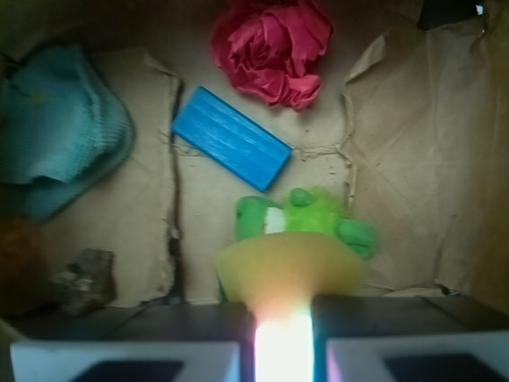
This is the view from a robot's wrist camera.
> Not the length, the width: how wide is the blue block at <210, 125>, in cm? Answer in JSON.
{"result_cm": 2.9}
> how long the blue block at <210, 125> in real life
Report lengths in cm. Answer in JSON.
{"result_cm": 6.3}
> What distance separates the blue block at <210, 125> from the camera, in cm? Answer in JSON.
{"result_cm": 16.2}
